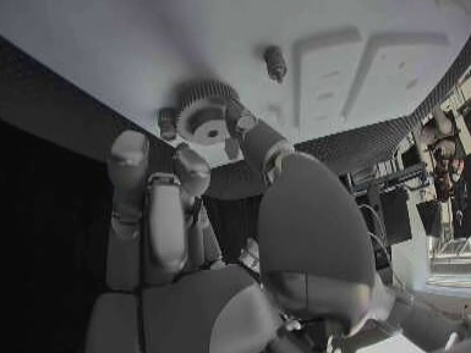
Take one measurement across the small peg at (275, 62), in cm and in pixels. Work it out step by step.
Real size ≈ 2.4 cm
Edge pixels: (270, 45), (281, 83)
Apparent size = √((281 − 270)² + (83 − 45)²) = 40 px
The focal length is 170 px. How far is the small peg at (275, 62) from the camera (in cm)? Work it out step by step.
Depth = focal length × real size / apparent size = 170 × 2.4 / 40 = 10.2 cm
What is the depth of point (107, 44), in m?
0.077
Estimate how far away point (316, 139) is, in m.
0.251
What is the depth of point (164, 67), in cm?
10.5
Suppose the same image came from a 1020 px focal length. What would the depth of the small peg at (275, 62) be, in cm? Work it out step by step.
Depth = focal length × real size / apparent size = 1020 × 2.4 / 40 = 61.2 cm
